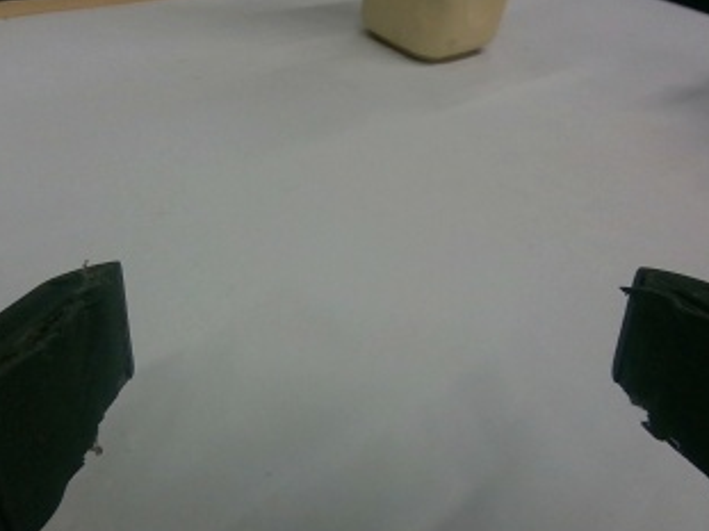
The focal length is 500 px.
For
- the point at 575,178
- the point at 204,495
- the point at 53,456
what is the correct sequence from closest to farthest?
the point at 53,456 → the point at 204,495 → the point at 575,178

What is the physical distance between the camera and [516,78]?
34.9 centimetres

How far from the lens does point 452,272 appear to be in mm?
198

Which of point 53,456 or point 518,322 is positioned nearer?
point 53,456

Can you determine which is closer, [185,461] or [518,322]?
[185,461]

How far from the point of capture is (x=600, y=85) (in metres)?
0.359

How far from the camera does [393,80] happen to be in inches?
12.56

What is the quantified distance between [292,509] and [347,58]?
11.51 inches

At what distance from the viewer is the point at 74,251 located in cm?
17.6

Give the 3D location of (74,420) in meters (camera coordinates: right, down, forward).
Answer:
(-0.040, 0.022, 0.068)

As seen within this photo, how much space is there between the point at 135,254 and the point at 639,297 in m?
0.161

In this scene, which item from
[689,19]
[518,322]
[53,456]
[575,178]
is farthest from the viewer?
[689,19]

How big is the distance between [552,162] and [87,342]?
0.842 feet

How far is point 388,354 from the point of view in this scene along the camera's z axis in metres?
0.165

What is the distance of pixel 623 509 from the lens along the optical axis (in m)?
0.140

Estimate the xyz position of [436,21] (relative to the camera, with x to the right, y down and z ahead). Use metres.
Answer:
(0.053, -0.158, 0.322)

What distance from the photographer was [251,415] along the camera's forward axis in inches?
5.57

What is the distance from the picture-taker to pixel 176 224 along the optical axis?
194 millimetres

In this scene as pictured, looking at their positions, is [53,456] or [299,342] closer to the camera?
[53,456]

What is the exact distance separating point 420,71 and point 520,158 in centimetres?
10.7

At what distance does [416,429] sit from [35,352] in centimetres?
11.1

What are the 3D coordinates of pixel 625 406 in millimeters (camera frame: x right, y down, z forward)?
(87, 46, 164)

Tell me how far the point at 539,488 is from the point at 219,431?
0.090 m
